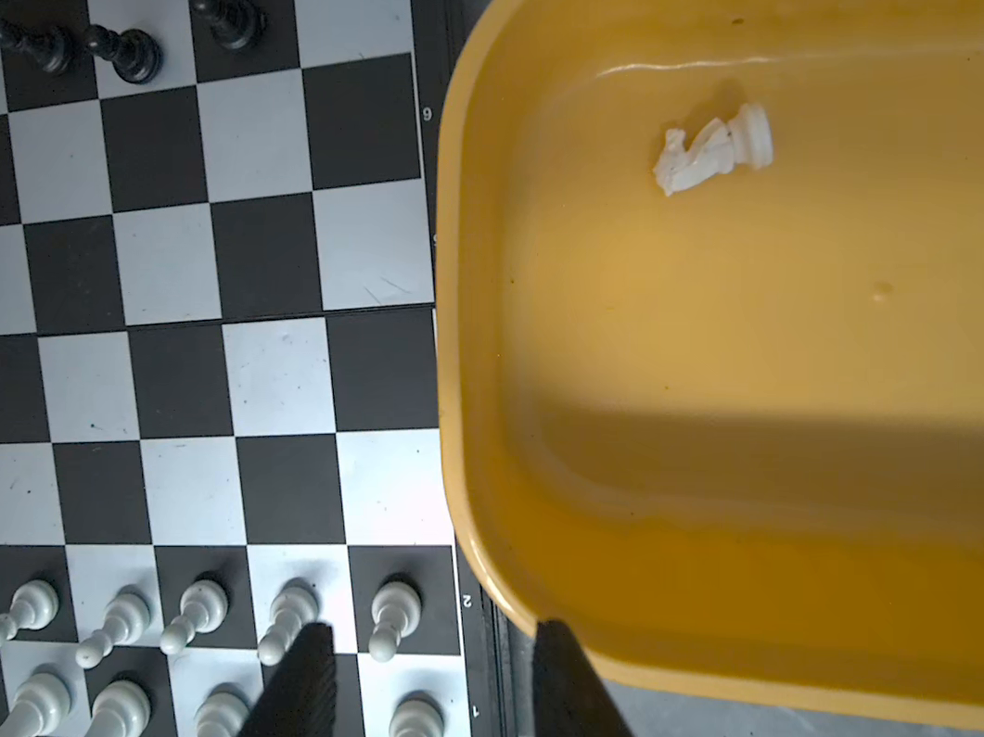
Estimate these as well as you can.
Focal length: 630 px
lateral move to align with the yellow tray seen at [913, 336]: Right by 14 centimetres
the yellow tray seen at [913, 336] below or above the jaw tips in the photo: Above
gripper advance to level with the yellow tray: 10 centimetres
